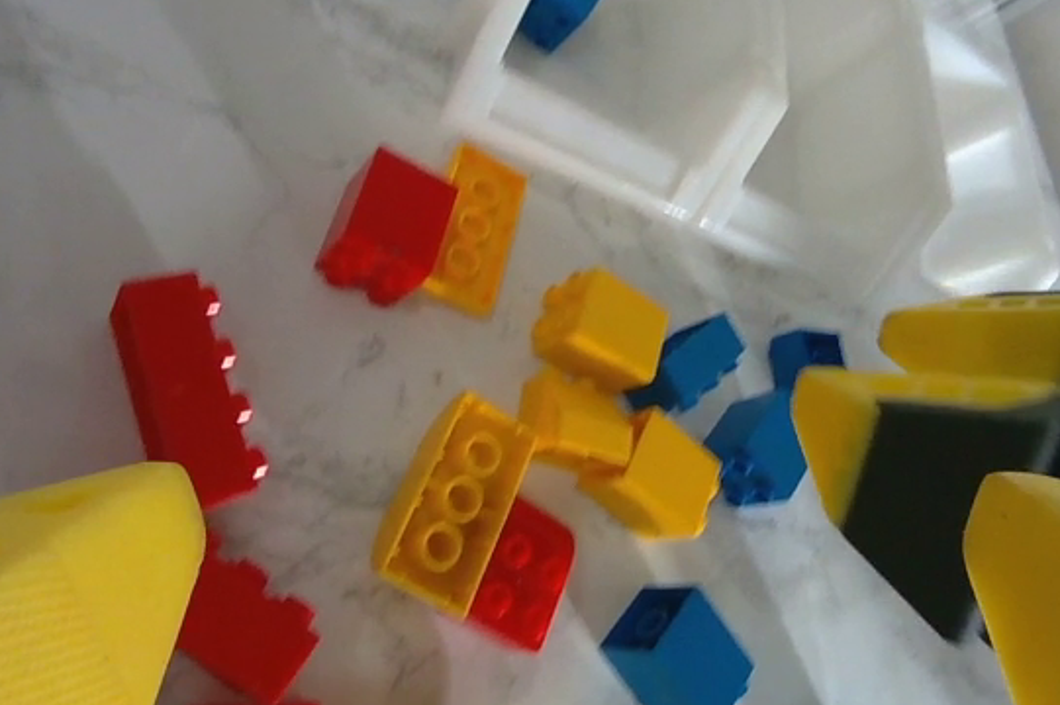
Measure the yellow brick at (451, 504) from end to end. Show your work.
Actual size ~ 6.3 cm
Endpoints: (413, 593), (493, 407)
Apparent size = sqrt((493 - 413)**2 + (593 - 407)**2) = 202 px
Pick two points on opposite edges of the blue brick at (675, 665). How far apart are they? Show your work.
Actual size ~ 4.0 cm
Endpoints: (635, 694), (726, 629)
Apparent size = sqrt((726 - 635)**2 + (694 - 629)**2) = 112 px
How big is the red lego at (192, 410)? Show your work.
Actual size ~ 6.2 cm
Endpoints: (154, 278), (219, 502)
Apparent size = sqrt((219 - 154)**2 + (502 - 278)**2) = 233 px
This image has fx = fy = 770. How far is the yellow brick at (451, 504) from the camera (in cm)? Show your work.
Distance = focal length * actual size / apparent size = 770 * 6.3 / 202 = 24.0 cm
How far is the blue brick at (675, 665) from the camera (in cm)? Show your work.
Distance = focal length * actual size / apparent size = 770 * 4.0 / 112 = 27.5 cm
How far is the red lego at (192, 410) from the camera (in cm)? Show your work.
Distance = focal length * actual size / apparent size = 770 * 6.2 / 233 = 20.5 cm
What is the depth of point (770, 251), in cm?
36.1
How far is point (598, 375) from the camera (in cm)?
29.9
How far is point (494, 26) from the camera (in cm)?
27.1
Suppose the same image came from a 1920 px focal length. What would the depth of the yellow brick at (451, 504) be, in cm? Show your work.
Distance = focal length * actual size / apparent size = 1920 * 6.3 / 202 = 59.9 cm
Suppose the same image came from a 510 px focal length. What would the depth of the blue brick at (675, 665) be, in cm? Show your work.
Distance = focal length * actual size / apparent size = 510 * 4.0 / 112 = 18.2 cm
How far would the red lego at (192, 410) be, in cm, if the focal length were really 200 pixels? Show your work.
Distance = focal length * actual size / apparent size = 200 * 6.2 / 233 = 5.3 cm
